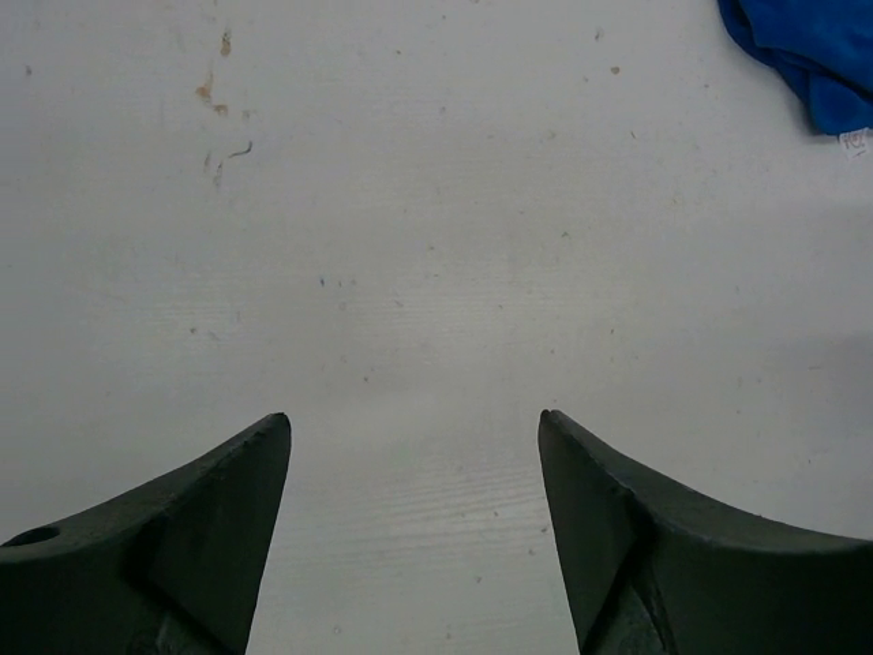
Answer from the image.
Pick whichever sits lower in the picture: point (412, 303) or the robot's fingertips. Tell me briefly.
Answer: In the picture, the robot's fingertips appear lower than point (412, 303).
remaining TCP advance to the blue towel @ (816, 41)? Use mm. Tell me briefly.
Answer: Looks like 302 millimetres.
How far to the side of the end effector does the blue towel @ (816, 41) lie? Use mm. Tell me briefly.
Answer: Probably 262 millimetres to the right.
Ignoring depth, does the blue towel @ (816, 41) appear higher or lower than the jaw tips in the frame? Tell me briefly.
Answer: The blue towel @ (816, 41) is higher in the frame.
